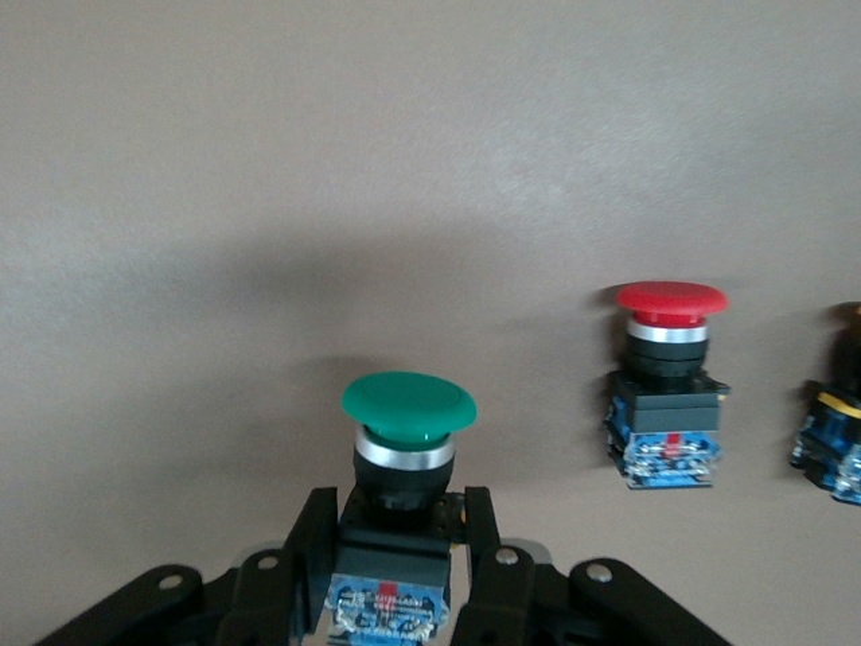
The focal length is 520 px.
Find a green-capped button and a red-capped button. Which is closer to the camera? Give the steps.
Green-capped button: pixel (408, 407), depth ≈ 13.8 cm
Red-capped button: pixel (662, 303), depth ≈ 18.2 cm
Depths: 13.8 < 18.2
Answer: green-capped button
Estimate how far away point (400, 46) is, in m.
0.19
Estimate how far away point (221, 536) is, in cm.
23.5
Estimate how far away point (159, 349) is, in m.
0.22
